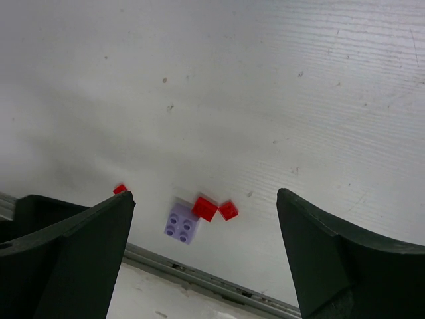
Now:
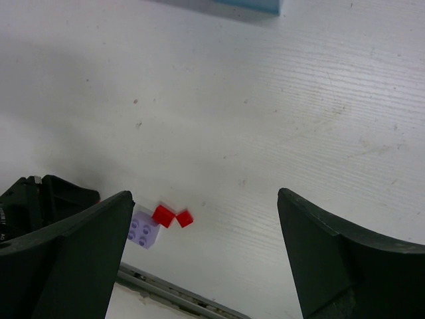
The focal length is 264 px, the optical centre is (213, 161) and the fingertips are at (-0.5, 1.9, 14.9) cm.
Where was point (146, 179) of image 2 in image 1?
[183, 168]
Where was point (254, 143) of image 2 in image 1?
[311, 124]
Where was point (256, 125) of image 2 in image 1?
[314, 102]
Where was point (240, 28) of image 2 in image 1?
out of view
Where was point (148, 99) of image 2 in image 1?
[180, 76]
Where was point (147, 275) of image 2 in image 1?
[186, 266]
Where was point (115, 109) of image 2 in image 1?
[141, 91]
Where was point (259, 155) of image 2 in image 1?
[317, 138]
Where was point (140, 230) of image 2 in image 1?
[180, 225]
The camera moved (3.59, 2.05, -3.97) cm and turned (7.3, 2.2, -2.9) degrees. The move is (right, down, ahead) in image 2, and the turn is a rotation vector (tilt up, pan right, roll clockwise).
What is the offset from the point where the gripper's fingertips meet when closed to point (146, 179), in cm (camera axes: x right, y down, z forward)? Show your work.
Match in image 1: (183, 168)
Lens distortion: small
Without the rotation = (183, 168) rotated by (-7.3, -2.2, 2.9) degrees = (171, 200)
Disparity in x = 171 − 146 = 25 px
Pixels from centre = 171 − 213 = -42 px
Depth = (focal length × move right − pixels from centre × move ahead) ÷ disparity = (264 × 3.59 − (-42) × (-3.97)) ÷ 25 = (947.76 − 166.74) ÷ 25 = 781.02 ÷ 25 = 31.2 cm
Right of the camera = (x − centre x) × depth ÷ focal length = (146 − 213) × 31.2 ÷ 264 = -7.9 cm
Down from the camera = (y − centre y) × depth ÷ focal length = (179 − 161) × 31.2 ÷ 264 = 2.1 cm
Offset = (right, down, depth) − fingertips = (-7.9, 2.1, 31.2) − (-0.5, 1.9, 14.9) = (-7.4, 0.2, 16.3) cm
Would closing now pinch that exact spot? no
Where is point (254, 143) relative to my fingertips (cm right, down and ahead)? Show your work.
Match in image 1: (311, 124)
Lens distortion: small
Without the rotation = (311, 124) rotated by (-7.3, -2.2, 2.9) degrees = (300, 163)
Disparity in x = 300 − 254 = 46 px
Pixels from centre = 300 − 213 = 87 px
Depth = (focal length × move right − pixels from centre × move ahead) ÷ disparity = (264 × 3.59 − 87 × (-3.97)) ÷ 46 = (947.76 − (-345.39)) ÷ 46 = 1293.15 ÷ 46 = 28.1 cm
Right of the camera = (x − centre x) × depth ÷ focal length = (254 − 213) × 28.1 ÷ 264 = 4.4 cm
Down from the camera = (y − centre y) × depth ÷ focal length = (143 − 161) × 28.1 ÷ 264 = -1.9 cm
Offset = (right, down, depth) − fingertips = (4.4, -1.9, 28.1) − (-0.5, 1.9, 14.9) = (4.9, -3.8, 13.2) cm
Would closing now pinch that exact spot? no
